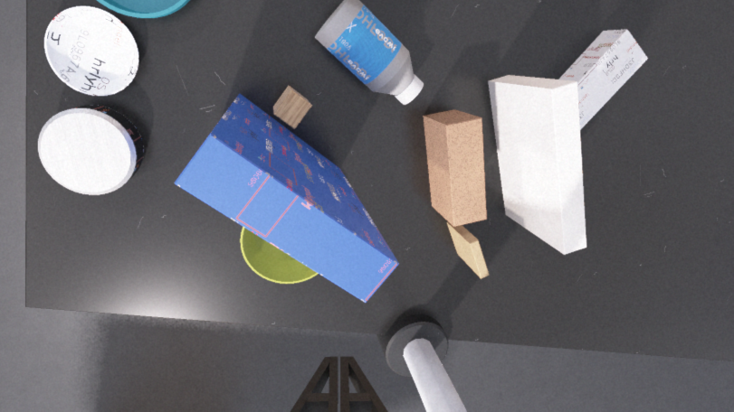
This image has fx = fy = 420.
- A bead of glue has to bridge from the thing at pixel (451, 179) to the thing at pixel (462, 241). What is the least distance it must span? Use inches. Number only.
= 1
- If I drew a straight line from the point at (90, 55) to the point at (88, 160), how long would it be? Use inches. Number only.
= 4
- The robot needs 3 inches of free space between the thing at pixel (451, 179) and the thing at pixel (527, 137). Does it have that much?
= no
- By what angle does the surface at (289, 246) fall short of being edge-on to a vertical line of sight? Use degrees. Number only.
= 90
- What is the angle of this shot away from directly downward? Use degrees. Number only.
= 24
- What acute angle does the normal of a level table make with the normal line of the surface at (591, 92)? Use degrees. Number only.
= 0
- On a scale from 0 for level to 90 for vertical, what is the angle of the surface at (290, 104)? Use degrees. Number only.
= 1
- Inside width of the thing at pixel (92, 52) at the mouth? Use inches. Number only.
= 3
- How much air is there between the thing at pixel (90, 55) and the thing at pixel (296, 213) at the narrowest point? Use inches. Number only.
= 3
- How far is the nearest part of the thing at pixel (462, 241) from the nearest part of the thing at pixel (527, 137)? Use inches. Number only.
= 3
